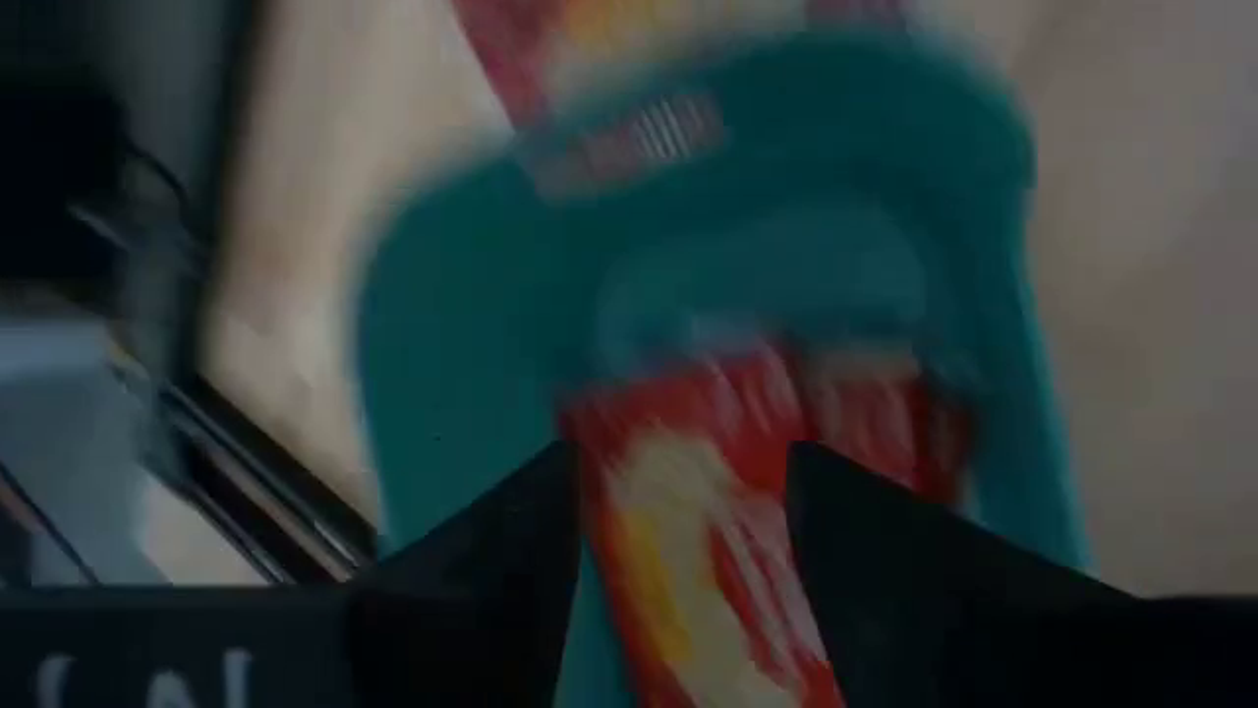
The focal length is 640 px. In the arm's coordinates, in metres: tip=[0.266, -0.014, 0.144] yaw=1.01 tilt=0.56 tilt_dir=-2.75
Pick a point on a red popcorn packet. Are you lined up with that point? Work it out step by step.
Red popcorn packet: at (683, 435)
Going straight down, the gripper lands at: (815, 411)
Offset right in the picture ≈ -0.046 m
Offset up in the picture ≈ -0.011 m
Picture right, in the arm's axes = (cos(yaw), sin(yaw)) = (cos(1.01), sin(1.01)) = (0.532, 0.847)
Picture up, in the arm's axes = (-sin(yaw), cos(yaw)) = (-0.847, 0.532)
Move = offset right × picture right + offset up × picture up = -0.046 × (0.532, 0.847) + (-0.011) × (-0.847, 0.532) = (-0.015, -0.045) m
New position = tip + move = (0.266, -0.014) + (-0.015, -0.045) = (0.251, -0.059) m
Length of the move = √((-0.015)² + (-0.045)²) = 0.047 m
Lined up (within 0.02 m)? 0.047 ≥ 0.02, so no
